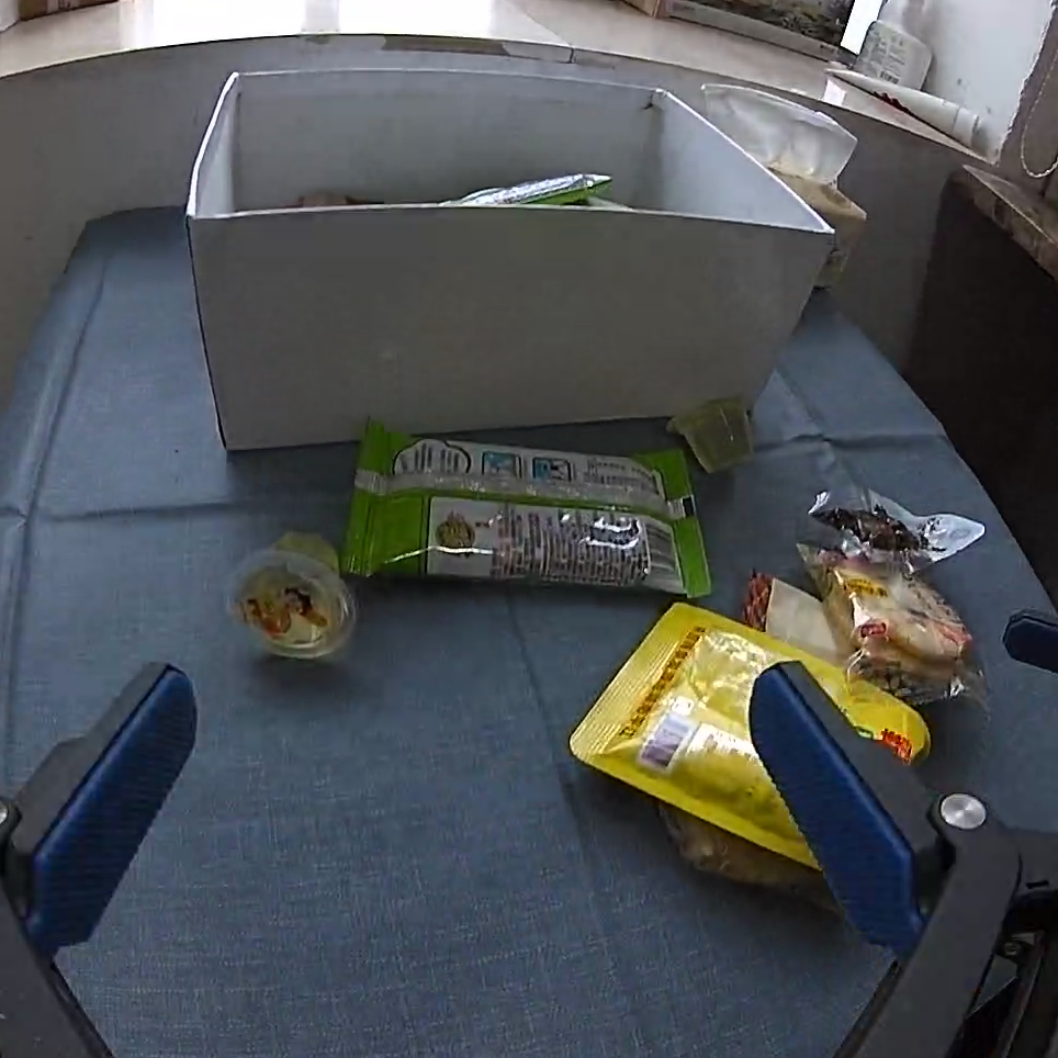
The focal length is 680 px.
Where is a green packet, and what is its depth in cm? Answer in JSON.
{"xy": [437, 507], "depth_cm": 27.1}
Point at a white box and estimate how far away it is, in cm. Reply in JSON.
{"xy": [413, 314], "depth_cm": 26.4}
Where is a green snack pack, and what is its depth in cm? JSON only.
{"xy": [577, 186], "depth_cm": 36.1}
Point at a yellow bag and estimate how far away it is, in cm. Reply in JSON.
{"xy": [668, 726], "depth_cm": 21.0}
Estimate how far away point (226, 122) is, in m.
0.314
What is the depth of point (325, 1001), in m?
0.158
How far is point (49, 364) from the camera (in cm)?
32.3
